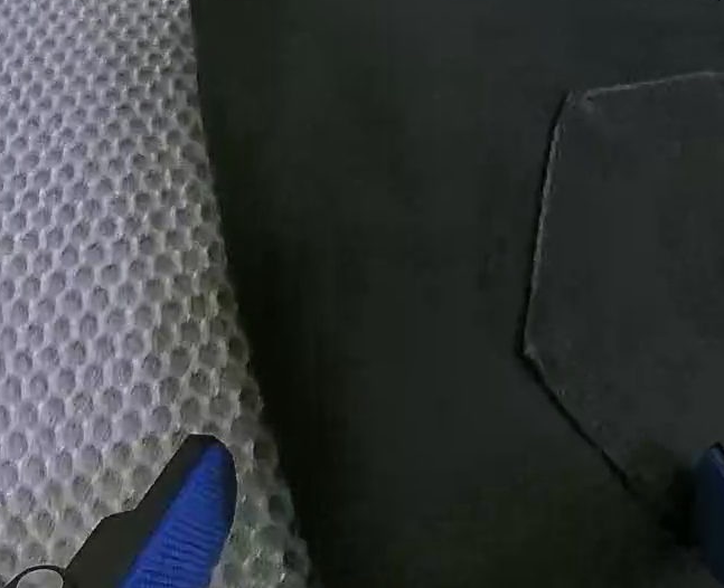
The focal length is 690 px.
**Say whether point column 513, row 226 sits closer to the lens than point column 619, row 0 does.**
yes

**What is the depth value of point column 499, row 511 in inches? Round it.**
about 4 inches

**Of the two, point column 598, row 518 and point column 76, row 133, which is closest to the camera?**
point column 598, row 518

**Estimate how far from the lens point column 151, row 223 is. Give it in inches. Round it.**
about 6 inches

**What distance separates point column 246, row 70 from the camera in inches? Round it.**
about 5 inches

